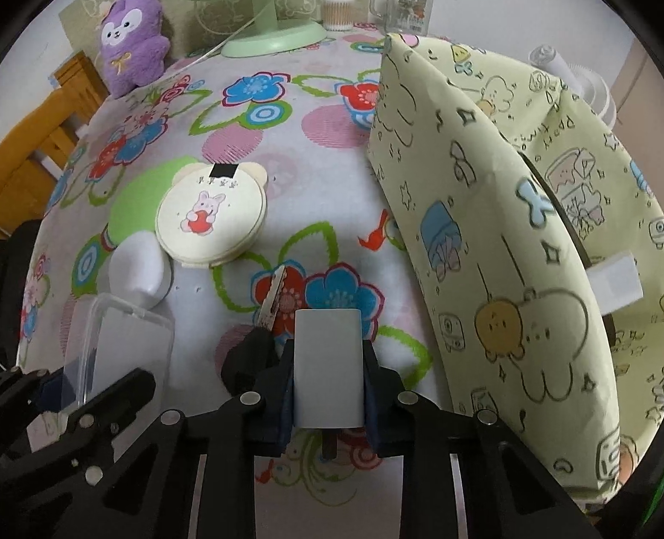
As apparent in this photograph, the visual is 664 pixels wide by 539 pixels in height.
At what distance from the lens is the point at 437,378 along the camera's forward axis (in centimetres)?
12.2

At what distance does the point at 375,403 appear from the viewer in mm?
75

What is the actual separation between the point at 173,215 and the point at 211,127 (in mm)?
116

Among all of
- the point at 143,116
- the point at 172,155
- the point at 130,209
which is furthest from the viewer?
the point at 143,116

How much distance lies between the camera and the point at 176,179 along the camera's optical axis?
0.152 m

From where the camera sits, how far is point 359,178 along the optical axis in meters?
0.172

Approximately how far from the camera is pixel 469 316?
0.275 ft

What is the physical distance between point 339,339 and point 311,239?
2.90 inches

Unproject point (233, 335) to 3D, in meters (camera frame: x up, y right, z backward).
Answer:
(-0.035, -0.053, -0.131)

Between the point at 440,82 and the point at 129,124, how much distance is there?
362 millimetres

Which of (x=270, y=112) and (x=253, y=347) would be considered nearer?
(x=253, y=347)

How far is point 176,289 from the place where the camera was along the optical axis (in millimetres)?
141

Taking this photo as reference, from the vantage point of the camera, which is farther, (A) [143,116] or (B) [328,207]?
(A) [143,116]

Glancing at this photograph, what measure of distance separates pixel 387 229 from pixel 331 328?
0.269ft

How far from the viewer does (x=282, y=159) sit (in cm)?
17.9

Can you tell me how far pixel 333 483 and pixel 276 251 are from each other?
13.3 cm

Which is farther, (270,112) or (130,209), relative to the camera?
(270,112)

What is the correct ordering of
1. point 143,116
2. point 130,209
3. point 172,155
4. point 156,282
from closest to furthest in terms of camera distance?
point 156,282 → point 130,209 → point 172,155 → point 143,116

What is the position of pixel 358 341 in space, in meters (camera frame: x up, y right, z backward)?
(-0.027, 0.010, -0.094)

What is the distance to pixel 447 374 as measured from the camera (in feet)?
0.359

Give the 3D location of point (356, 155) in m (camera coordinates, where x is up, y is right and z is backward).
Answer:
(0.085, 0.019, -0.181)

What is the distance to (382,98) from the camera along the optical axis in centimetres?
11.3

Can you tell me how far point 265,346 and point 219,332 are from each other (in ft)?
0.096
